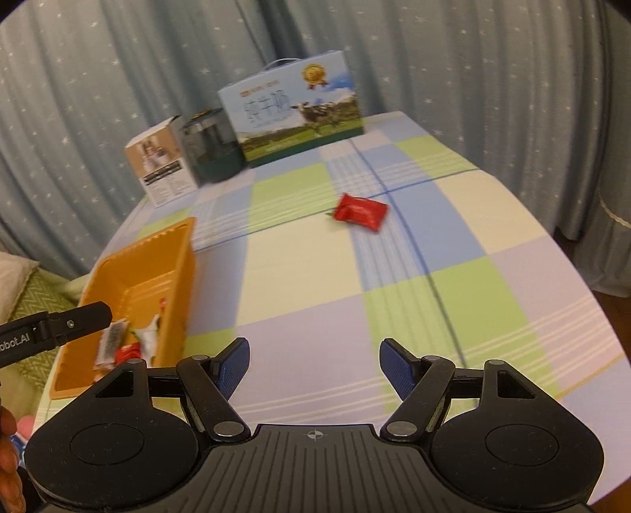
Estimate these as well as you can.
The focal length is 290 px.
Question: Report the depth value at the table near (315, 284). [mm] Answer in JSON.
Answer: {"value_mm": 339}

Question: Find the depth of the spot at (182, 301). [mm] Answer in JSON.
Answer: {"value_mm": 340}

Question: i need the depth for the spot at (366, 180)
[mm] Answer in JSON.
Answer: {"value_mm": 462}

Question: Distance of the spot at (334, 344) from the lens? [mm] Answer in JSON.
Answer: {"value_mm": 277}

Question: Tell me: the spot at (118, 317) or the spot at (435, 393), which is nearer the camera? Answer in JSON.
Answer: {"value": "spot at (435, 393)"}

Question: which one is more distant the spot at (63, 251) or the spot at (122, 323)
Answer in JSON.
Answer: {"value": "spot at (63, 251)"}

Question: Please estimate how far the spot at (63, 251) lies from the table near (315, 284). [mm] Answer in JSON.
Answer: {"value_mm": 1359}

Question: need distance the spot at (435, 393) to the spot at (122, 323)
[mm] Answer in JSON.
Answer: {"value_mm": 436}

